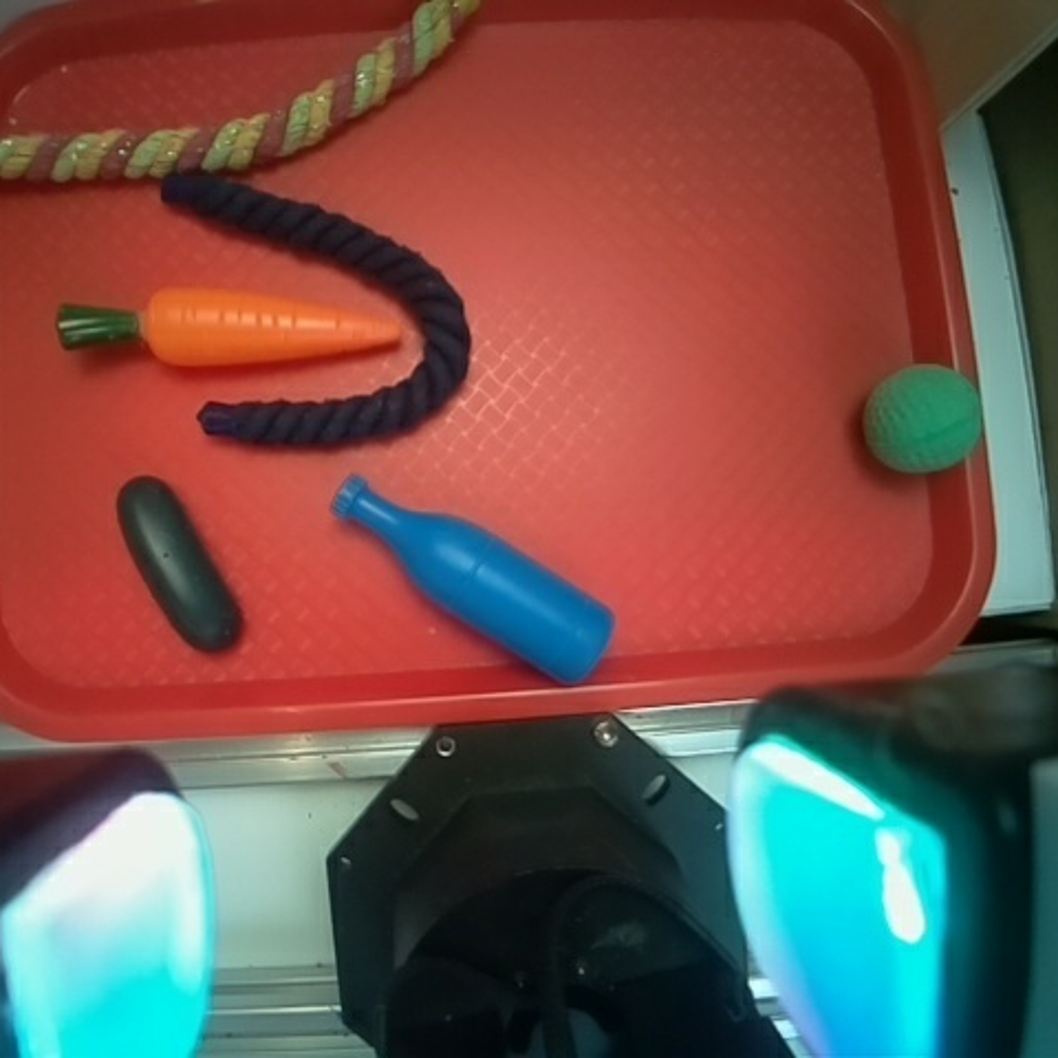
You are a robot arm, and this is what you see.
(1) Which half, top or bottom, does the orange carrot occupy after the frame is given a three-quarter turn clockwise?
Solution: bottom
(2) If the robot turned its wrist camera as little as possible so that the green ball ended up dead centre, would it turn left or right?
Solution: right
(3) From the viewpoint of someone standing in front of the camera but facing toward the lens, on which side, left or right, does the blue bottle near (474, 583) sit relative to the green ball?
Solution: right
(4) With the camera turned upside down around its lens axis, which side of the blue bottle near (474, 583) would the orange carrot be on, left or right?
Solution: right
(5) Between the red tray near (691, 265) and the image centre, which has the larger pixel x-coordinate, the object or the centre?
Solution: the object
(6) Compared with panning right, does panning the camera left carry less or more chance of the plastic pickle blocking the middle of the view?
Solution: more
